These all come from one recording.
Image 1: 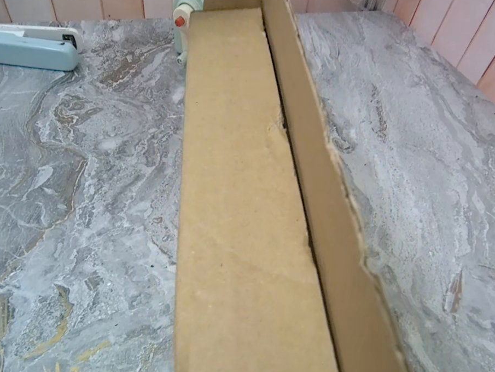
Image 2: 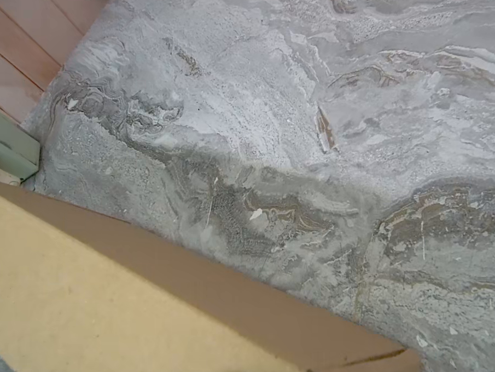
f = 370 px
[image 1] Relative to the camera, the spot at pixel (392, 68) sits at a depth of 0.576 m.
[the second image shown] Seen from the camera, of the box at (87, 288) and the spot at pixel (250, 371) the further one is the box at (87, 288).
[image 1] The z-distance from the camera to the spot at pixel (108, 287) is 0.297 m.
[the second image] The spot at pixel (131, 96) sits 0.503 m from the camera.
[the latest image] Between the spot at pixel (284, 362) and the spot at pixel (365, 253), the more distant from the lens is the spot at pixel (365, 253).
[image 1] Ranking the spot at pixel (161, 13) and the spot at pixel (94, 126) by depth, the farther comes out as the spot at pixel (161, 13).
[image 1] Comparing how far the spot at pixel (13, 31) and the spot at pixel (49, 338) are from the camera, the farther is the spot at pixel (13, 31).
